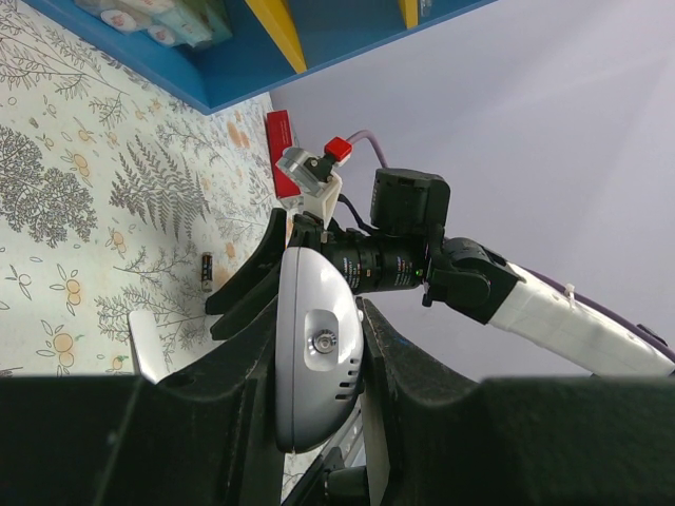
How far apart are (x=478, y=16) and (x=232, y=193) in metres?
0.647

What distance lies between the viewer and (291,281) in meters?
0.091

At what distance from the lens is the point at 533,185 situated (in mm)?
764

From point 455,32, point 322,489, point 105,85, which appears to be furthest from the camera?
point 455,32

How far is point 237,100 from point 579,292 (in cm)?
65.2

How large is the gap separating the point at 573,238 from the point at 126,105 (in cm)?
73.0

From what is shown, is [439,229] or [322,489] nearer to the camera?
[439,229]

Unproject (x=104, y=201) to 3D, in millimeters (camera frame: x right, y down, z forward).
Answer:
(-167, -41, 306)

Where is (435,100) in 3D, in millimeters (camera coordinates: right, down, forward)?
(213, -314, 828)

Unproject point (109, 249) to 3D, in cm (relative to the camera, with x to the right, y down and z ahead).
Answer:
(-15.9, -0.5, 29.6)

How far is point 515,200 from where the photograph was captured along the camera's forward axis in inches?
30.34

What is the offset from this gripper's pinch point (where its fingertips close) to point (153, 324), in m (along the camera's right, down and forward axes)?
(-0.134, 0.034, 0.167)

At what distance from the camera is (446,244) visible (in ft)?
1.378

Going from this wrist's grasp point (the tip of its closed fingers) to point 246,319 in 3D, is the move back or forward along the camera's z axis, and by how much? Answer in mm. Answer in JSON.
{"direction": "forward", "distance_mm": 196}

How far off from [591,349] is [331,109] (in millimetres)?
684

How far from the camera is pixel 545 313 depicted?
39.3 cm

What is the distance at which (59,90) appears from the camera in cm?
29.3

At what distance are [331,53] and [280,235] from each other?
0.776ft

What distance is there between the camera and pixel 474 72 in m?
0.812

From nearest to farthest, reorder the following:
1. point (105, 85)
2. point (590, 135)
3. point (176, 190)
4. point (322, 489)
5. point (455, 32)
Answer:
point (105, 85) < point (176, 190) < point (322, 489) < point (590, 135) < point (455, 32)

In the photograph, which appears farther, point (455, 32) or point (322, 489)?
point (455, 32)

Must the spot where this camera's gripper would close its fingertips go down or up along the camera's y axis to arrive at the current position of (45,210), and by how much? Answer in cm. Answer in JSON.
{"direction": "up", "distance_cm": 4.7}

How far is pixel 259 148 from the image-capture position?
2.307ft

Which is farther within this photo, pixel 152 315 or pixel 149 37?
pixel 149 37

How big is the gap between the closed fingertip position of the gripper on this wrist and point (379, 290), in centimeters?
25.8

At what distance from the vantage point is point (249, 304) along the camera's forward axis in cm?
34.4

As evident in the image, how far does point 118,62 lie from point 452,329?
2.195 ft
